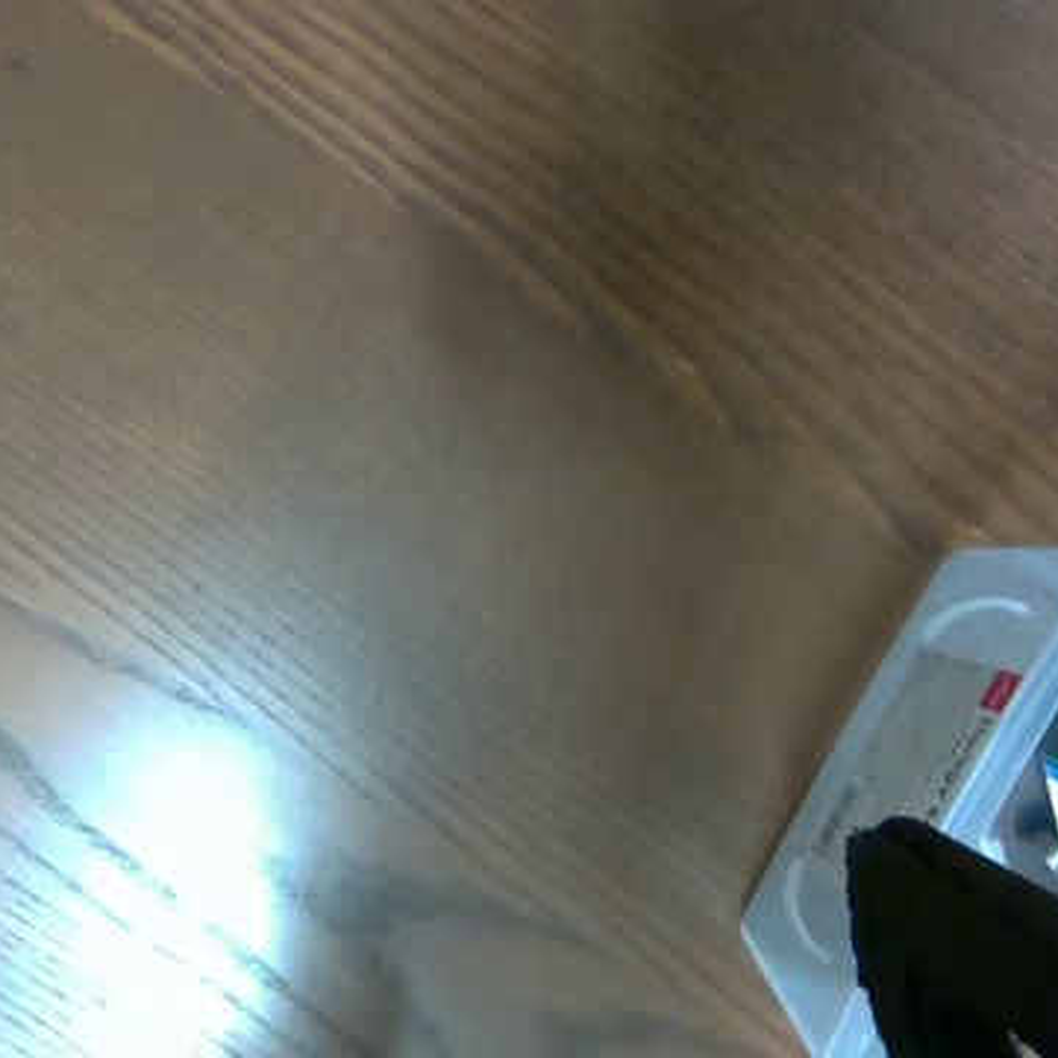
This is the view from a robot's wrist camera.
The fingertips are 0.245 metres off the table.
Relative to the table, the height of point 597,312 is 0.000 metres.
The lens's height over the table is 0.339 metres.
